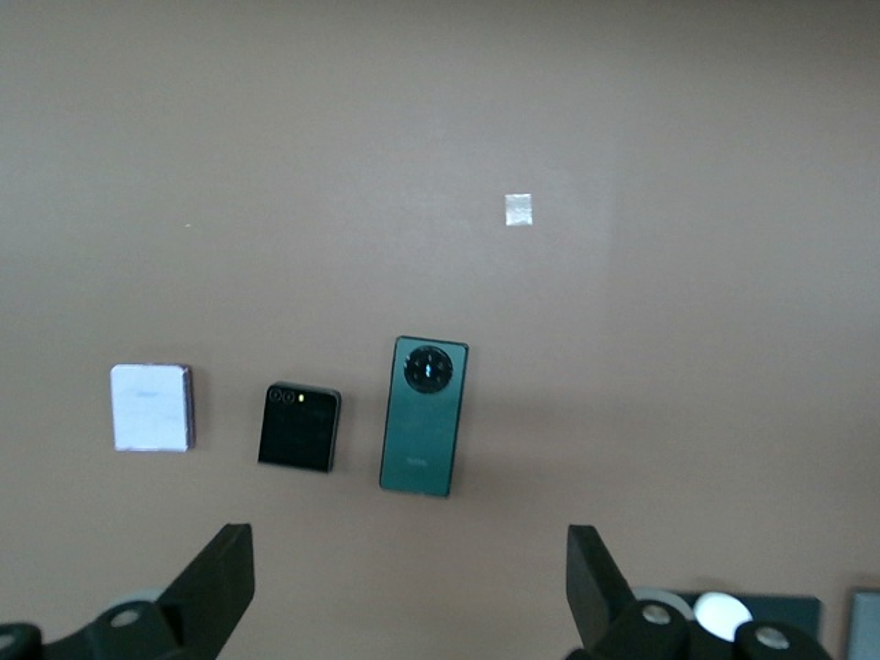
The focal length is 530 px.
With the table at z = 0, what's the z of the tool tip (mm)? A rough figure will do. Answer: about 368 mm
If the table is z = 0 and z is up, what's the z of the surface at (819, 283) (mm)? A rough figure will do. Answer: about 0 mm
